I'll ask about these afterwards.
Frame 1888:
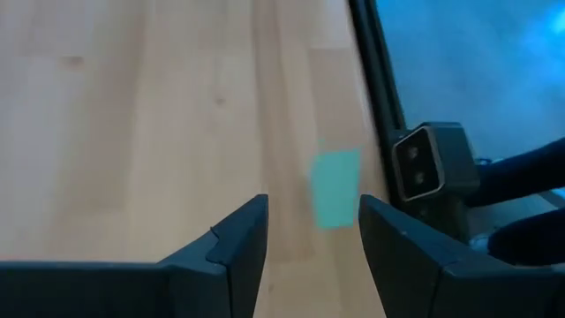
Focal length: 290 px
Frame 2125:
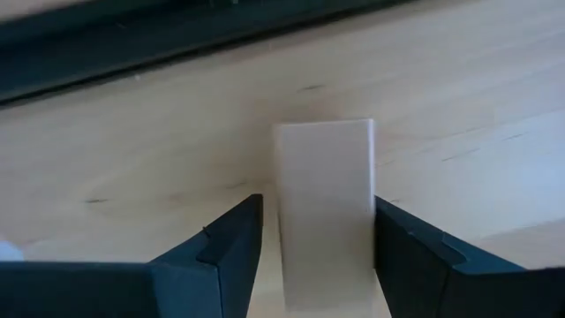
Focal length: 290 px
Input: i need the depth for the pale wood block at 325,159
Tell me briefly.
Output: Maybe 3.4 in.
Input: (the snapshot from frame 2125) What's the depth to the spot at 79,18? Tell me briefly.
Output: 4.5 in, roughly.
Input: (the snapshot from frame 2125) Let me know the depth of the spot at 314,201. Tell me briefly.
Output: It's 3.5 in away.
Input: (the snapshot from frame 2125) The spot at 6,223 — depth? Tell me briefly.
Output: Approximately 5.0 in.
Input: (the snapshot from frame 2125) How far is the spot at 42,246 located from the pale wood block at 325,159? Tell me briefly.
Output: Estimated: 5.4 in.
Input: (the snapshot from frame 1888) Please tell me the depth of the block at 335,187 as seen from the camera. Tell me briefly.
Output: 9.5 in, roughly.
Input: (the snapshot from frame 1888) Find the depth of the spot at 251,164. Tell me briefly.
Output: It's roughly 9.4 in from the lens.
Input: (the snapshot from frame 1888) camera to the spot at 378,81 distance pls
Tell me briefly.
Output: 11.1 in.
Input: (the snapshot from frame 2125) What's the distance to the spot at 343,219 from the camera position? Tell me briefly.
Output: Approximately 3.5 in.
